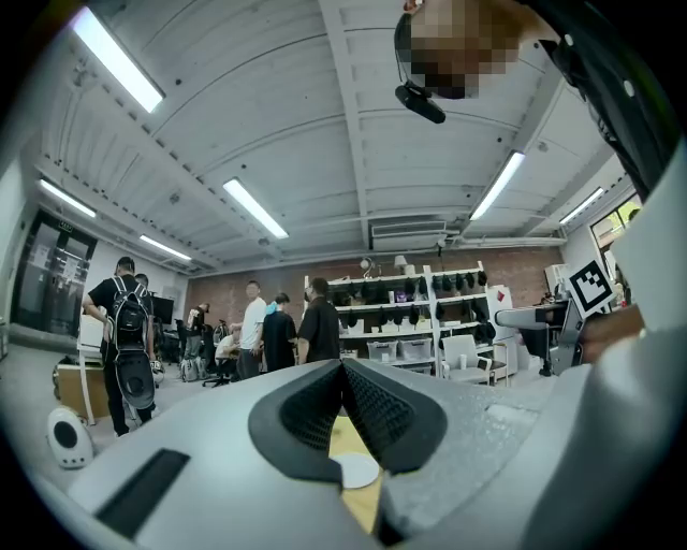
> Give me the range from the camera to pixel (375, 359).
2.19 m
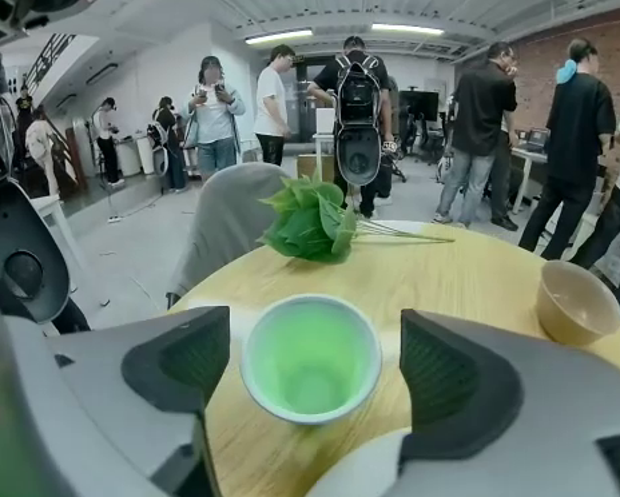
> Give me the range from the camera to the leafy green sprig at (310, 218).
0.27 m
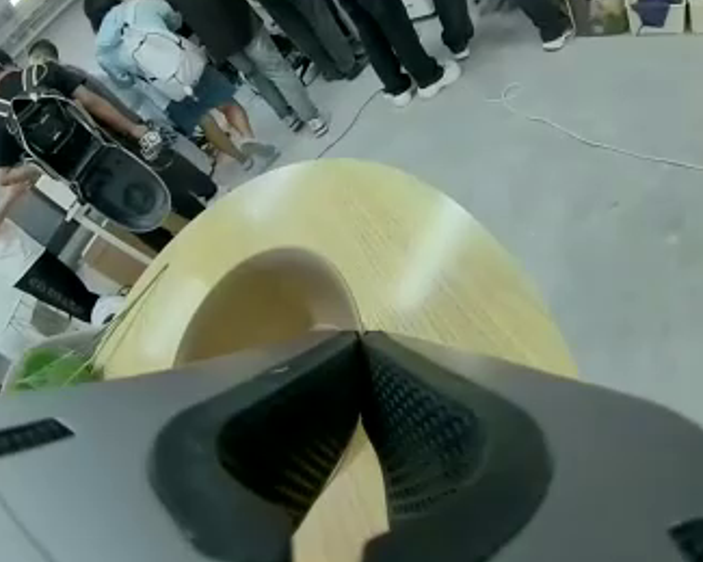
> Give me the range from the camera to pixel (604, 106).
0.85 m
